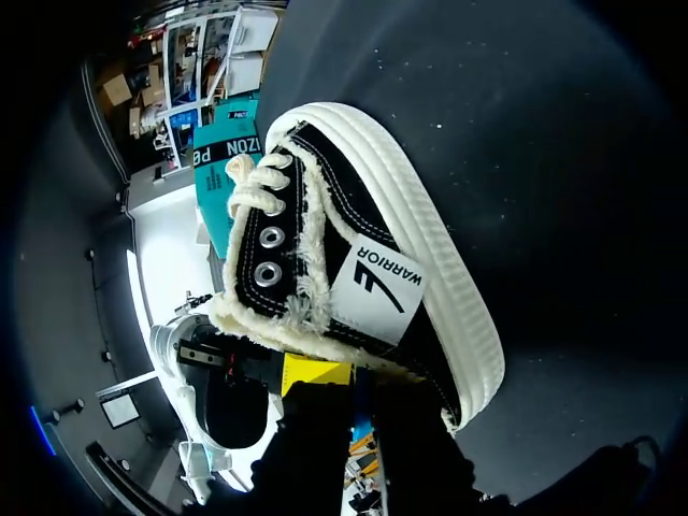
Q1. what depth is pixel 321,133 at
A1. 10.8 cm

Q2. How much distance separates the camera from pixel 317,147?
A2. 10.7 cm

Q3. What's the length of the vector from pixel 411,112 to pixel 321,133?
A3. 5.1 cm

Q4. Which object, pixel 525,168 or pixel 219,420, has more distance to the camera?
A4. pixel 219,420

Q5. Estimate the extra distance from the camera to pixel 215,439 compared with pixel 411,112.
A5. 2.8 cm

Q6. Pixel 215,439 to pixel 252,310, how far?
A6. 16.4 cm

Q7. How far into the scene is pixel 252,310, counting from the camera?
A7. 7.3 cm

